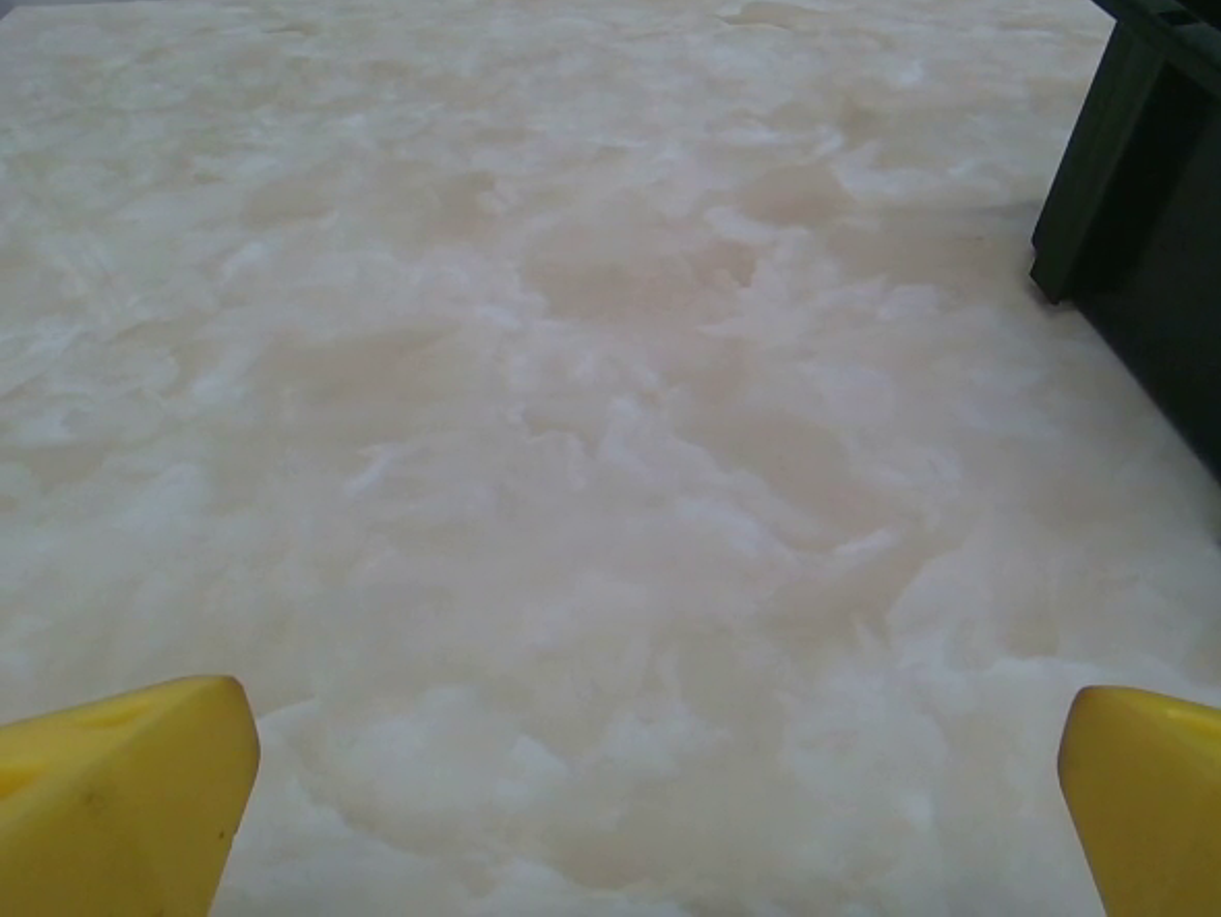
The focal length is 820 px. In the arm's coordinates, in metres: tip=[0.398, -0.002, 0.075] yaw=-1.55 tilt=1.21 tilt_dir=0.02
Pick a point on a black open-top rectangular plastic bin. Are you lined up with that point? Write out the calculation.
Black open-top rectangular plastic bin: pixel (1211, 234)
Where the gripper would land if it went straight down: (653, 876)
Error right in the picture ≈ 0.121 m
Error up in the picture ≈ 0.112 m
Picture right, in the arm's axes = (cos(yaw), sin(yaw)) = (cos(-1.55), sin(-1.55)) = (0.021, -1.000)
Picture up, in the arm's axes = (-sin(yaw), cos(yaw)) = (1.000, 0.021)
Move = error right × picture right + error up × picture up = 0.121 × (0.021, -1.000) + 0.112 × (1.000, 0.021) = (0.115, -0.119) m
New position = tip + move = (0.398, -0.002) + (0.115, -0.119) = (0.513, -0.121) m
Distance to move = √(0.115² + (-0.119)²) = 0.165 m
Lined up (within 0.02 m)? 0.165 ≥ 0.02, so no
